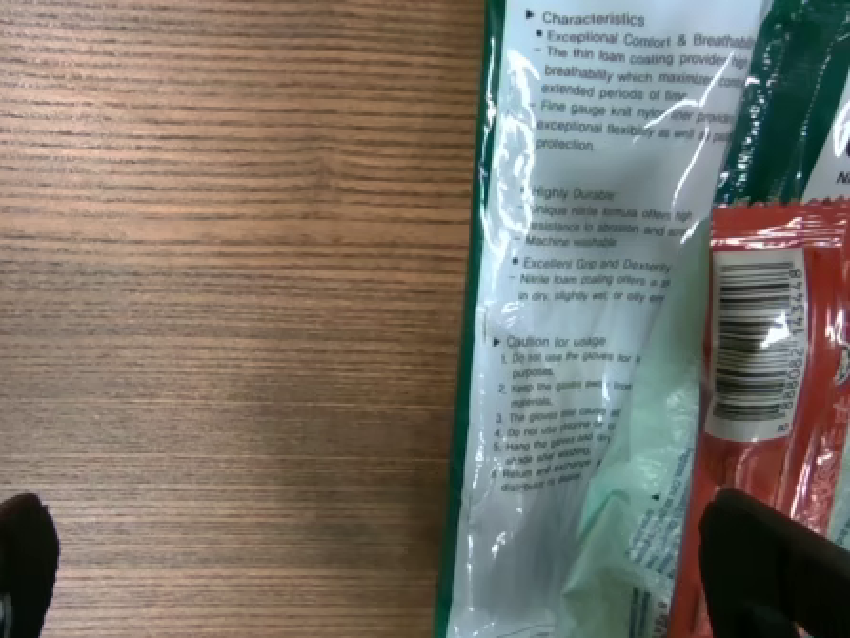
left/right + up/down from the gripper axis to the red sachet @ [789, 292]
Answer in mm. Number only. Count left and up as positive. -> [-66, 32]
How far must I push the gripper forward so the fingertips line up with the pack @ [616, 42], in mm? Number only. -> 62
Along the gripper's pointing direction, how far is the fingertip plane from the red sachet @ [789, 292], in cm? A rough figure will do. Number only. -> 2
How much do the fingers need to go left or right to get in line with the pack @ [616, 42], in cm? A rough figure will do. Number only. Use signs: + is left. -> -5
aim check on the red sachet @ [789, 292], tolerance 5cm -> no
